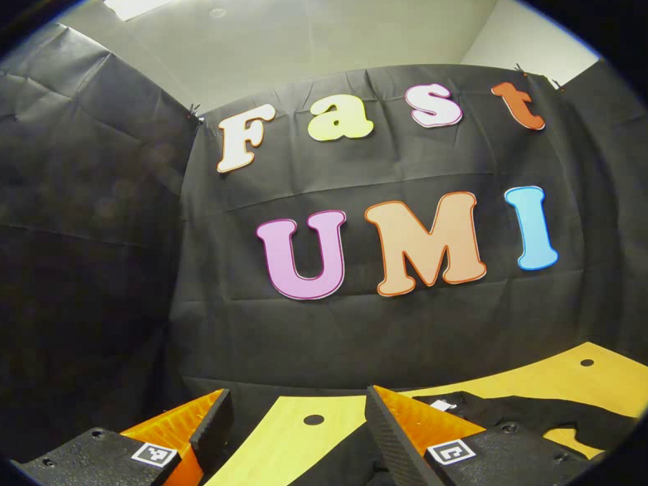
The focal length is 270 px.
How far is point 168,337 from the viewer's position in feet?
2.33

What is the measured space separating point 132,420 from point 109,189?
728 mm

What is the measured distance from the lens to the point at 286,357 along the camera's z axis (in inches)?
29.23

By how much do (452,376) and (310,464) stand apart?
20.89 inches

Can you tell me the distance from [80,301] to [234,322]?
1.669ft

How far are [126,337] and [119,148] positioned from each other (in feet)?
2.09

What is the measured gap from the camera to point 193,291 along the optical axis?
2.771 ft

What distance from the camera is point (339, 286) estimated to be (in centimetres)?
75.3

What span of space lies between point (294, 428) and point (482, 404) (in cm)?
45.7

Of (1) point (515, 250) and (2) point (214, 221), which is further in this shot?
(2) point (214, 221)

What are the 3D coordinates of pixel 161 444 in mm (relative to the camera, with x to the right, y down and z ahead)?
(-60, 86, 55)

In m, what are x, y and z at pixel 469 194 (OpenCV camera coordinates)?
(0.446, -0.177, 0.710)

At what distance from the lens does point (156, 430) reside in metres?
0.06

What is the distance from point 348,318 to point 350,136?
0.68 metres

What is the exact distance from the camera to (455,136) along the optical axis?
2.467 ft

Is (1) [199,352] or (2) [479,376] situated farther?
(1) [199,352]

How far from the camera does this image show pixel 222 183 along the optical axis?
3.007 feet

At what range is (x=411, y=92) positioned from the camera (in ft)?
2.67

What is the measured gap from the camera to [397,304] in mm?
708

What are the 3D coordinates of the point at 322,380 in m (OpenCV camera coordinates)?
(0.003, 0.478, 0.709)
